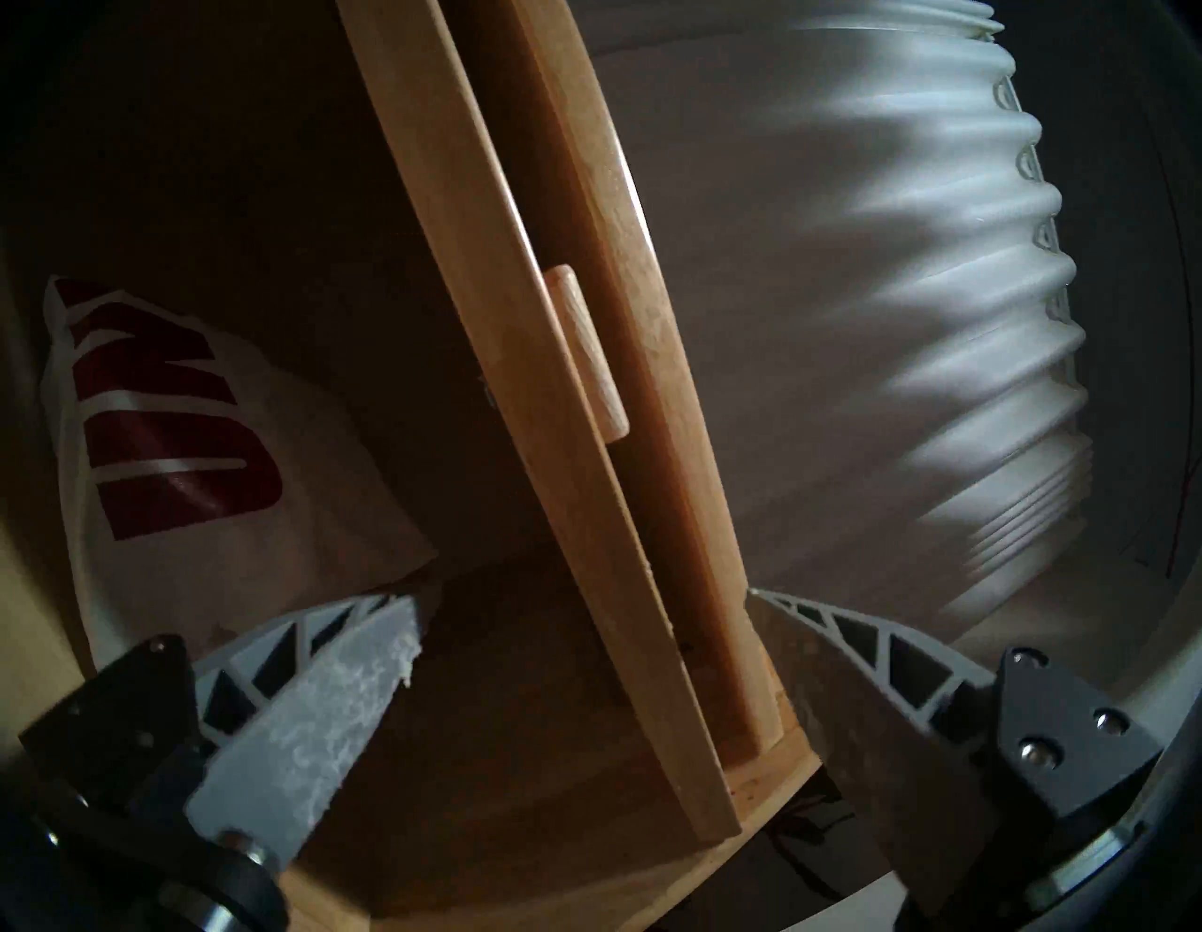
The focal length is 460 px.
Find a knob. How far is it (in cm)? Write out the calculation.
Pixel: (587, 351)
Endpoints: (556, 266), (618, 439)
Size in pixels = √((618 − 556)² + (439 − 266)²) = 184 px
Physical size ≈ 4.0 cm
Distance from the camera = focal length × physical size ÷ size in pixels = 460 × 4.0 ÷ 184 = 10.0 cm
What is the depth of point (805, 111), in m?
0.902
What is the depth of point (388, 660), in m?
0.086
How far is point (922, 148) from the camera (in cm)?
96.9
